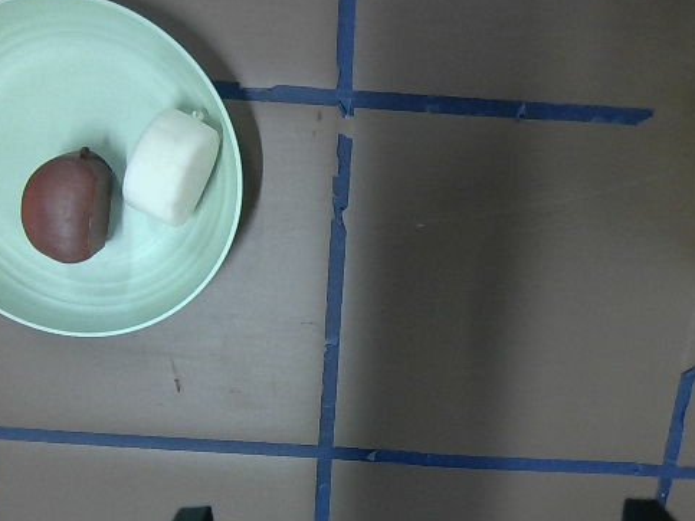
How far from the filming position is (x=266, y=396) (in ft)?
1.485

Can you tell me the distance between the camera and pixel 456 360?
44.2cm

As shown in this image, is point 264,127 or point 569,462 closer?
point 264,127

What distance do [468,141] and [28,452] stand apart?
368 millimetres

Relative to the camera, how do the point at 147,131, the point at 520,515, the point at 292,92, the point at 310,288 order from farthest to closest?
the point at 520,515
the point at 310,288
the point at 292,92
the point at 147,131

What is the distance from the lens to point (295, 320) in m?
0.438

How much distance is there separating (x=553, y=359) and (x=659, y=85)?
0.598ft

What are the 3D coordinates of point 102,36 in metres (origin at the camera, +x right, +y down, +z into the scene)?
(-0.140, -0.128, 0.388)

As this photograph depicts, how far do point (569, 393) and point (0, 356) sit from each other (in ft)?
1.260

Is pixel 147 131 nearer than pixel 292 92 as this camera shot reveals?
Yes

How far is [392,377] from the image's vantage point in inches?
17.57

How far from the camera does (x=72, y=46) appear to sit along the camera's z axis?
1.288 feet

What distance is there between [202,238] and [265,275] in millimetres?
47

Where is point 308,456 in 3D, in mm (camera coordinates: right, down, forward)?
(-27, 138, 464)

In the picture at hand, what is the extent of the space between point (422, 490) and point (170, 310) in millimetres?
217

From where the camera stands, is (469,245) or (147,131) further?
(469,245)

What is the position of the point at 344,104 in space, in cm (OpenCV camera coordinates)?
(-0.2, -9.3, 40.2)

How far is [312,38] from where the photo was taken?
39.2cm

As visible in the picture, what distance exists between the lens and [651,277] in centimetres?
42.3

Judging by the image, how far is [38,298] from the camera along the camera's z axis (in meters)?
0.426

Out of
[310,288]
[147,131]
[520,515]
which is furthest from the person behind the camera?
[520,515]

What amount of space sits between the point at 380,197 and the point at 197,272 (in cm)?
12.2

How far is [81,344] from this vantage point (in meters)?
0.447
